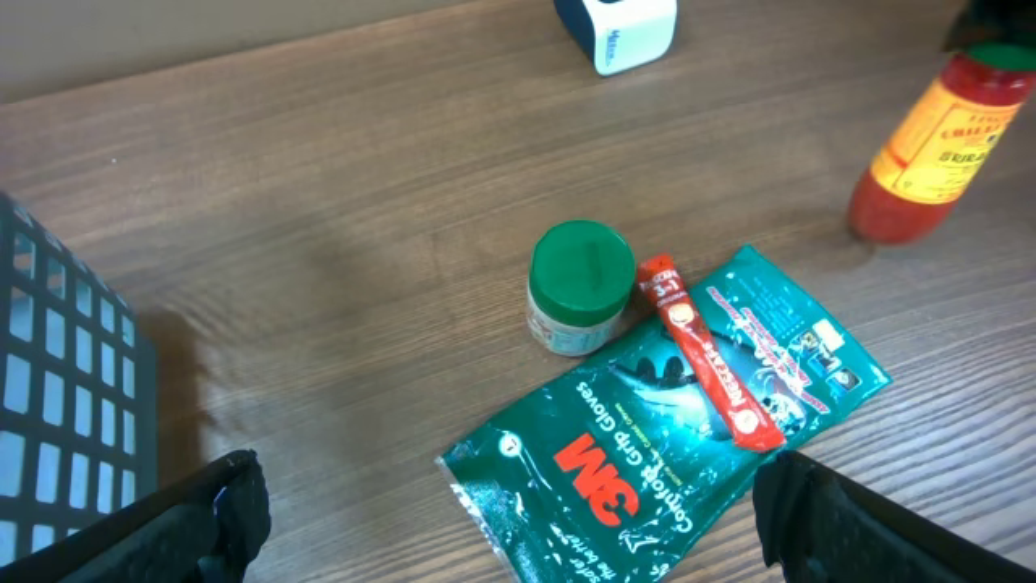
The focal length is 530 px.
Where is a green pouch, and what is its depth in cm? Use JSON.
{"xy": [599, 475], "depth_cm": 33.4}
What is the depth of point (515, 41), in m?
0.543
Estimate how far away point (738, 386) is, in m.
0.358
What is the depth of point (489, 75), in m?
0.521
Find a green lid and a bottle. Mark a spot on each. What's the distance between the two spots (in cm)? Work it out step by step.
Green lid: at (585, 268), depth ≈ 32.7 cm
Bottle: at (912, 185), depth ≈ 35.3 cm
Difference in the image plane ≈ 23.3 cm
Depth difference = 35.3 - 32.7 = 2.6 cm
Distance = √(difference in the image plane² + depth difference²) = √(23.3² + 2.6²) = 23.4 cm
